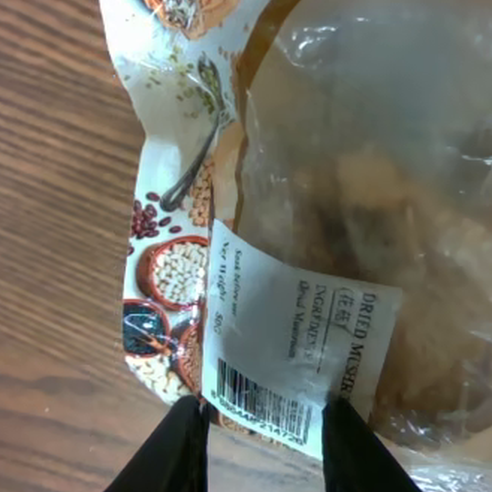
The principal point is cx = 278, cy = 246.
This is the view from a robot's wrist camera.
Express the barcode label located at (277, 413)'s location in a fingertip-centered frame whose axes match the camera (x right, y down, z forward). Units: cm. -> (0.0, -0.1, 0.2)
